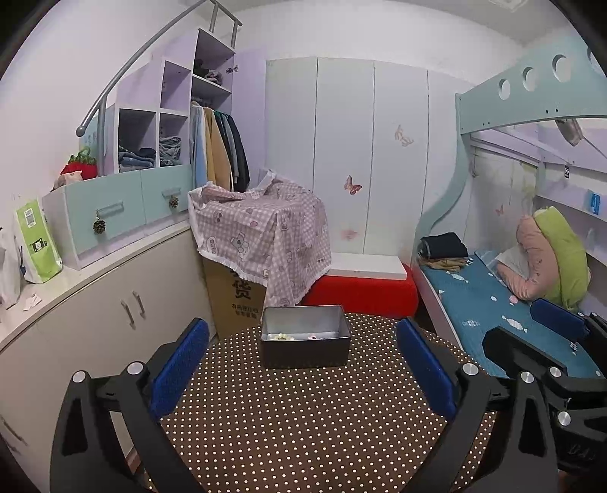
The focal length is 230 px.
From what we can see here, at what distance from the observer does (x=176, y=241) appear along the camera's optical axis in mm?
934

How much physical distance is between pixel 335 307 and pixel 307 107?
4.881 ft

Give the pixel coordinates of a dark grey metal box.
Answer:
(304,338)

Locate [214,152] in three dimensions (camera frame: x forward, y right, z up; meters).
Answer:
(1.160, -0.507, 0.574)

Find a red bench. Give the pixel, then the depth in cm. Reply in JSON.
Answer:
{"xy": [364, 290], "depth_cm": 143.2}

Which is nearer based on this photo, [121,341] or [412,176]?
[121,341]

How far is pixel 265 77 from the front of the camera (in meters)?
1.297

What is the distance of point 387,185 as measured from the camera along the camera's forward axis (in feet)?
4.963

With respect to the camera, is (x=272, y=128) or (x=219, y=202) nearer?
(x=219, y=202)

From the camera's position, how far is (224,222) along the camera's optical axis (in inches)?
39.50

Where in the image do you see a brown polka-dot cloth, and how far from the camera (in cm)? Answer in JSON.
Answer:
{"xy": [304, 425], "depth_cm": 26.1}

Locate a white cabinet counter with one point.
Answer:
(99, 303)

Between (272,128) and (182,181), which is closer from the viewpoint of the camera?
(182,181)

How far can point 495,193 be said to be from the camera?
4.323 feet

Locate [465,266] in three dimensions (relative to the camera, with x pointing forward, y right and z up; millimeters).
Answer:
(1371, 1127, -79)

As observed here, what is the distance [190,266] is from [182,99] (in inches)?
36.11

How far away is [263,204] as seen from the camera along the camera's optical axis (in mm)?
1111

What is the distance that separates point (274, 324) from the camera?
0.435m

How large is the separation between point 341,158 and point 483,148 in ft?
3.605

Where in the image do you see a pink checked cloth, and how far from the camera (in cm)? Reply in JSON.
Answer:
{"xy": [262, 239], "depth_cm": 95.4}

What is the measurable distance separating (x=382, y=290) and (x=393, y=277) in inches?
4.29

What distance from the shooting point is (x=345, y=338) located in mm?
341
